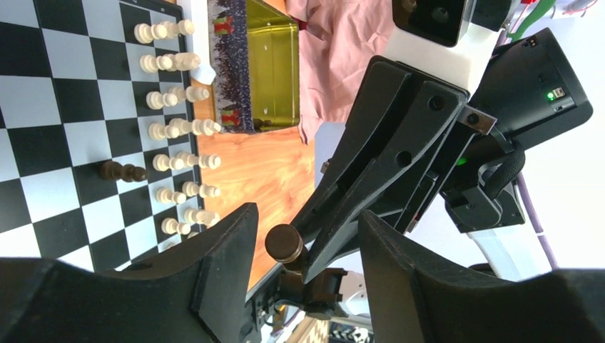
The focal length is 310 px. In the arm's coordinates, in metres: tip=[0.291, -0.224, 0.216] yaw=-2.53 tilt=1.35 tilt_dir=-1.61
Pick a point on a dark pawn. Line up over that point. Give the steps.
Dark pawn: at (114, 171)
Where the gripper would land: (55, 197)
Gap right in the image: about 0.035 m
Gap up in the image: about 0.019 m
Image right, in the arm's axes = (cos(yaw), sin(yaw)) = (cos(-2.53), sin(-2.53)) = (-0.819, -0.574)
Image up, in the arm's axes = (-sin(yaw), cos(yaw)) = (0.574, -0.819)
Move = gap right * image right + gap up * image up = 0.035 * (-0.819, -0.574) + 0.019 * (0.574, -0.819) = (-0.018, -0.036) m
New position = tip + move = (0.291, -0.224) + (-0.018, -0.036) = (0.273, -0.260) m
Length of the move = sqrt((-0.018)^2 + (-0.036)^2) = 0.040 m
Lined up before the move (within 0.02 m)? 0.040 >= 0.02, so no
